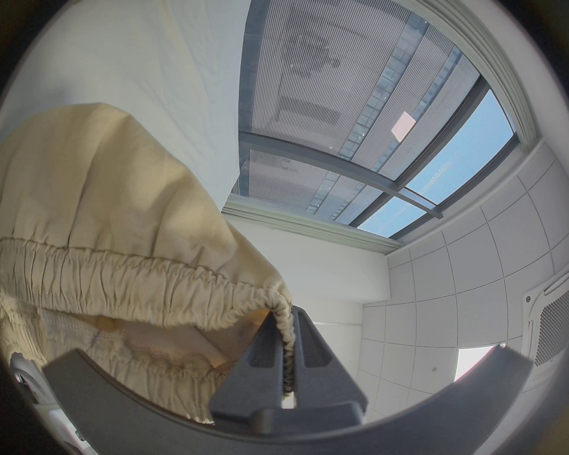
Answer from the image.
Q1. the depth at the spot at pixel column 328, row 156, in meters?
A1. roughly 1.284 m

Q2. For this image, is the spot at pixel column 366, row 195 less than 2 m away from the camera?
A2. yes

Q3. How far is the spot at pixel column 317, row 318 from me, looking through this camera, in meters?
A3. roughly 2.233 m

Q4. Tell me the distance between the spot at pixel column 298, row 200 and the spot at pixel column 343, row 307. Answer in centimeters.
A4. roughly 199.4 cm

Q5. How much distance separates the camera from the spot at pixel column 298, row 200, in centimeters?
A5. roughly 181.3 cm

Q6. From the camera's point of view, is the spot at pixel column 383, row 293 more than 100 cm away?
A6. yes

